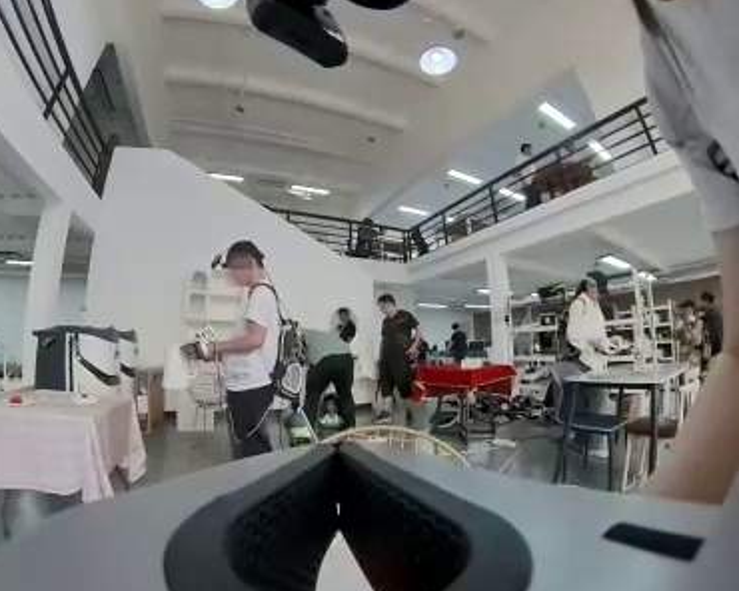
Q1. For point (360,32) and point (614,310), which is farther from the camera?
(A) point (614,310) (B) point (360,32)
A1. B

Q2. Along the viewing direction, how far away is point (276,126)?
(A) 12.2m (B) 8.6m (C) 4.3m (D) 6.1m
A2. D

Q3. Which object has the greater depth, point (126,338) or point (568,280)?
(A) point (568,280) (B) point (126,338)
A3. A

Q4. Work out how far point (490,192) is from the camera's viewpoint.
(A) 5.1m (B) 8.5m (C) 14.4m
A4. A

Q5. From the camera's point of view, is point (160,340) more than 6.6m away?
(A) No (B) Yes
A5. A

Q6. Tell me the distance between point (276,126) and point (490,192).
(A) 4.7m (B) 9.3m
A6. A

